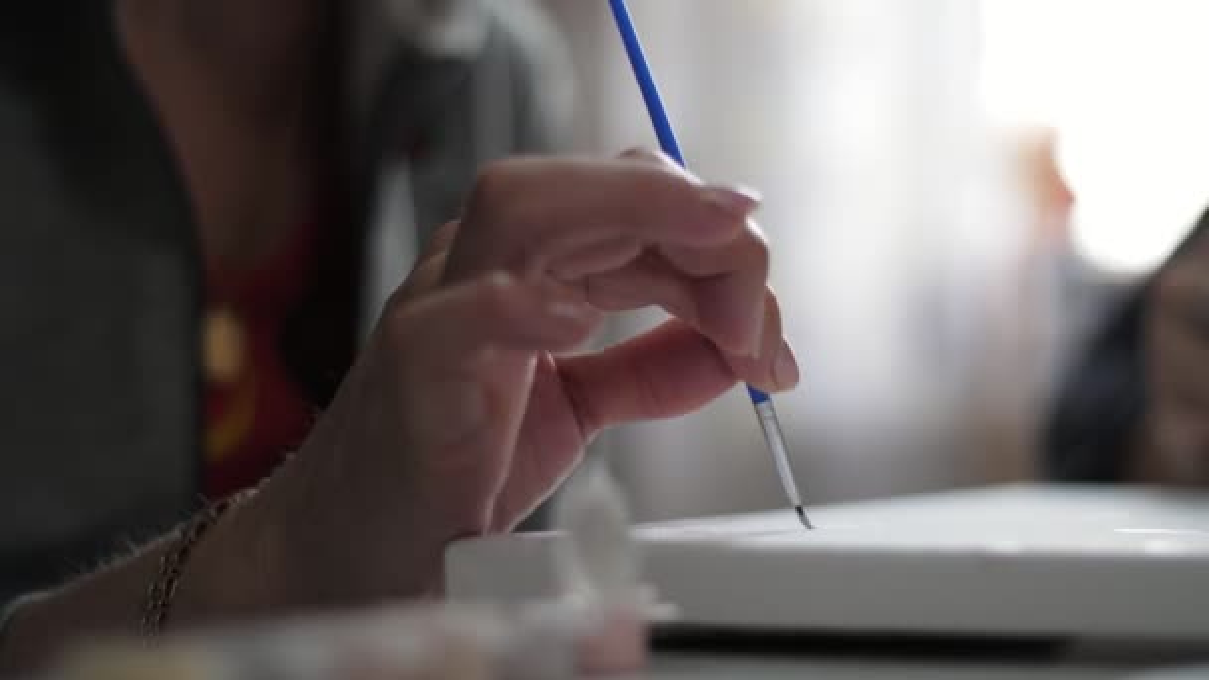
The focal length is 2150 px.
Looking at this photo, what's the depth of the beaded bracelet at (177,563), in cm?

About 67.1 cm

